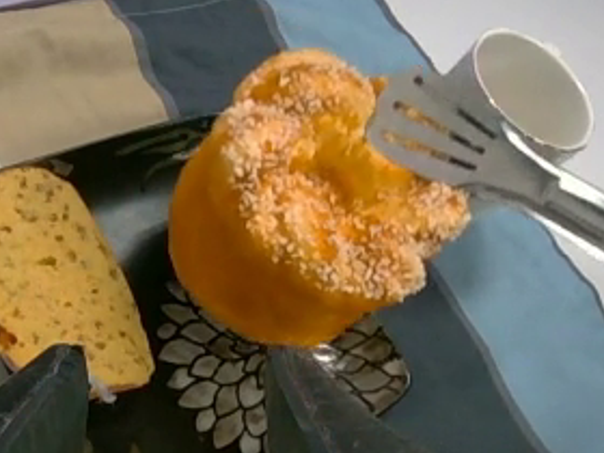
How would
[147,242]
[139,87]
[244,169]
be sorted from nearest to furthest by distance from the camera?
[244,169] < [147,242] < [139,87]

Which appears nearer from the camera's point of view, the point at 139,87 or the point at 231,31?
the point at 139,87

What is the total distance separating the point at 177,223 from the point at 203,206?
0.089 feet

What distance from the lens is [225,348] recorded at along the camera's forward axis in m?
0.423

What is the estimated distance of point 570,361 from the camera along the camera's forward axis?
54.8cm

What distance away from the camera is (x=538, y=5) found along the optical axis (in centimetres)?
75.5

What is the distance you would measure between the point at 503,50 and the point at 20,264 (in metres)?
0.299

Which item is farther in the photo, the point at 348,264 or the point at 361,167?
the point at 361,167

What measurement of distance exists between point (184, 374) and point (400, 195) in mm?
135

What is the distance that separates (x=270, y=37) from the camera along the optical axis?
56.2 centimetres

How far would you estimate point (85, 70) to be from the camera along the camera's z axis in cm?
47.1

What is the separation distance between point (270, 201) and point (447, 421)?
0.204 m

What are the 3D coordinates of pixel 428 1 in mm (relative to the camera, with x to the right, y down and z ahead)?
(96, -174, 679)

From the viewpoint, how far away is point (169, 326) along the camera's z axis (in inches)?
16.30

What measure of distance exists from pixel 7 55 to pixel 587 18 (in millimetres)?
540

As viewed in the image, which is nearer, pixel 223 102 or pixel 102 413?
pixel 102 413

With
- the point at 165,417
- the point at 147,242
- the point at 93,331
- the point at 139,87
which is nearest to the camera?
the point at 93,331

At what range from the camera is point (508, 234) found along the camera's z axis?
579 mm

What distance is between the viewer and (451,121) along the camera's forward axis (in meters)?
0.360

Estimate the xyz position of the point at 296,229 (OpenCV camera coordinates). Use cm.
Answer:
(-0.3, 0.2, 33.4)

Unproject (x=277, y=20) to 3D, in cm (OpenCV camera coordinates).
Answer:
(-1.8, -13.7, 57.3)

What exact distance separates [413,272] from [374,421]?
0.821 feet

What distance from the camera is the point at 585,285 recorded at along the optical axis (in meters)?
0.590
